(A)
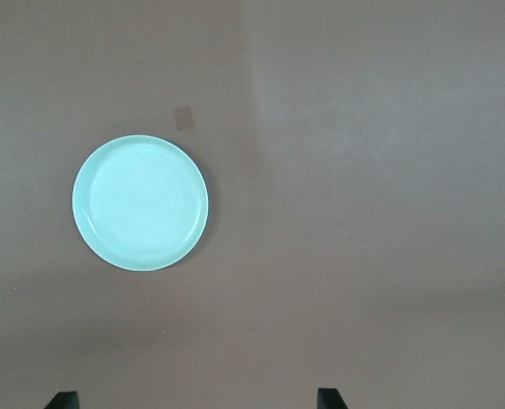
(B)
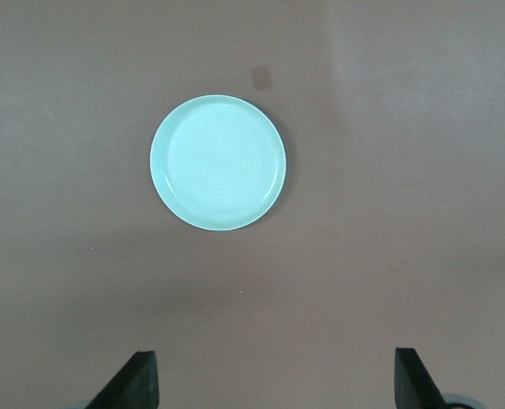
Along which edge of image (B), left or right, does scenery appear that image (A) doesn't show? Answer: left
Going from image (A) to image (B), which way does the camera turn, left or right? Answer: left
